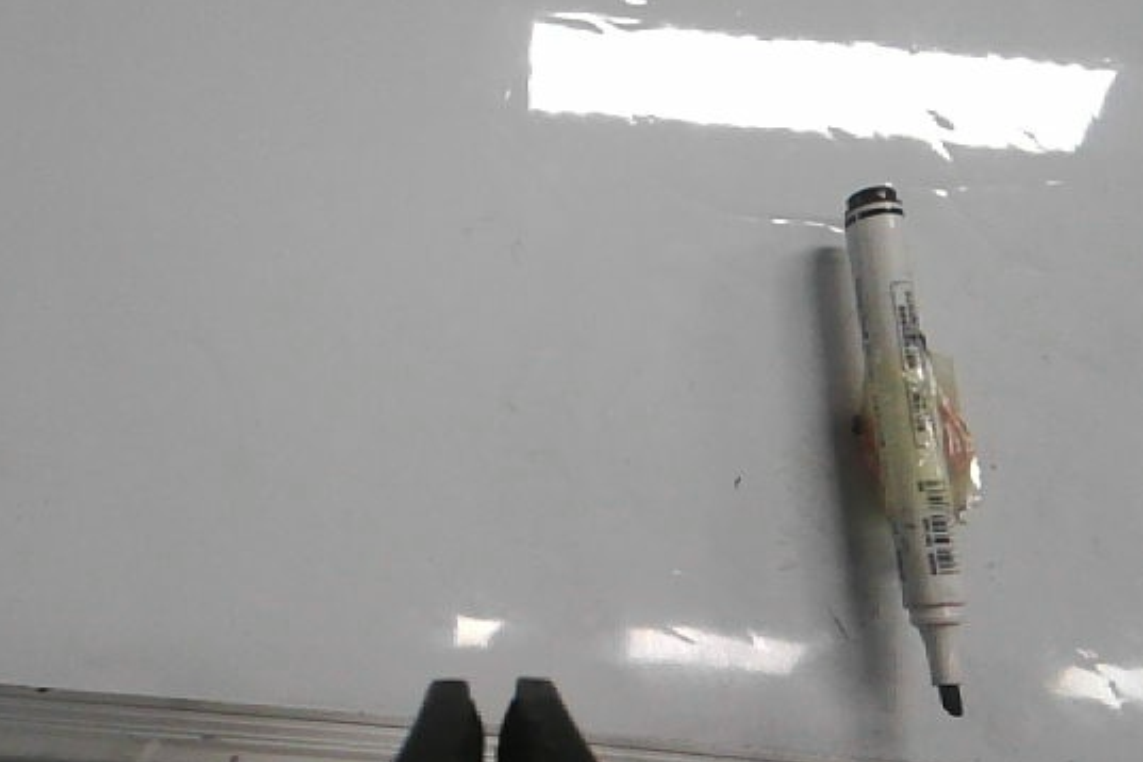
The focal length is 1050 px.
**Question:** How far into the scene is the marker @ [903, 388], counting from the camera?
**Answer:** Somewhere near 265 mm.

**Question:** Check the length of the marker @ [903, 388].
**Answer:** 134 mm, roughly.

